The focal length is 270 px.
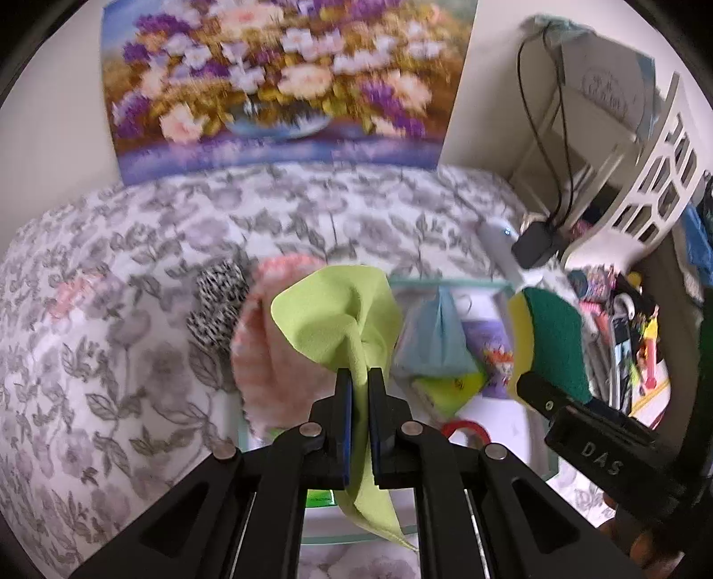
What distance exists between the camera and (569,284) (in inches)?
14.36

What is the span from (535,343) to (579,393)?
5.4cm

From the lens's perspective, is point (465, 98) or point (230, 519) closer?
point (230, 519)

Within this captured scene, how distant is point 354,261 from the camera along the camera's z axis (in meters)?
0.312

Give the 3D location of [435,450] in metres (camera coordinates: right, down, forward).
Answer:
(0.022, 0.040, 0.067)

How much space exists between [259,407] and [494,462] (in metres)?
0.168

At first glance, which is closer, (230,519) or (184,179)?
(230,519)

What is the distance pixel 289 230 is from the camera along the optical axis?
321 mm

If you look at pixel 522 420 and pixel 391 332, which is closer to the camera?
pixel 391 332

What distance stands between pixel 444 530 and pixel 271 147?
473 millimetres

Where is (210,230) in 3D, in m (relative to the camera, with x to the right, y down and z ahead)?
(-0.179, -0.093, 0.295)

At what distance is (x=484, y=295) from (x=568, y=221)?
0.321m

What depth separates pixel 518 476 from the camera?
52mm

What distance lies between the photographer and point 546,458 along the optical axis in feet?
0.685

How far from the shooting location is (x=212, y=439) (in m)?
0.196

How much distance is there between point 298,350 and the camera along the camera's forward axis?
5.48 inches

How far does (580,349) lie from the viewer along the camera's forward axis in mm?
158
